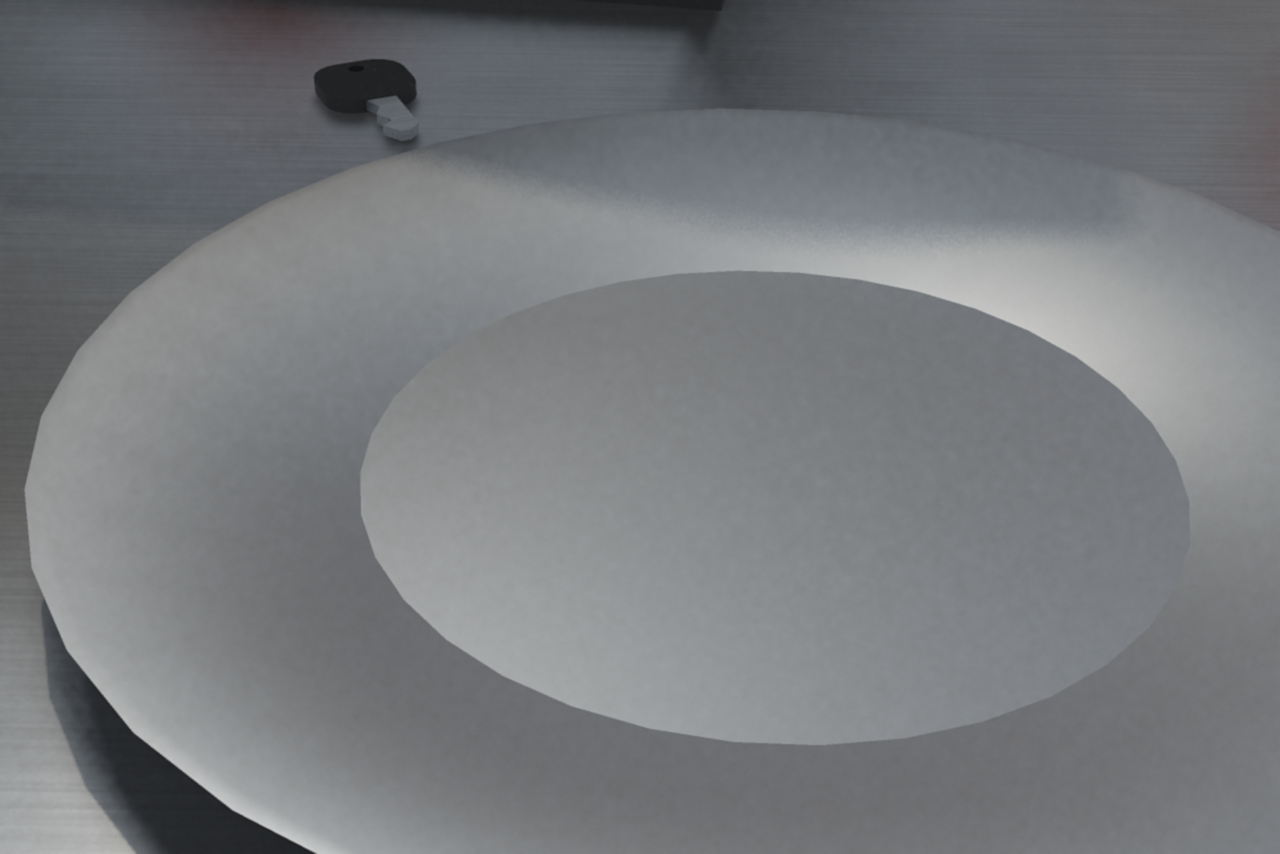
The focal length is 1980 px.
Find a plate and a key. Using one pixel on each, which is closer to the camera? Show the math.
Plate: pixel (694, 499), depth ≈ 33.3 cm
Key: pixel (371, 93), depth ≈ 47.5 cm
Depths: 33.3 < 47.5
Answer: plate
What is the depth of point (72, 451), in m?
0.32
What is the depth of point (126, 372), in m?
0.34
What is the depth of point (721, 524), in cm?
32.7
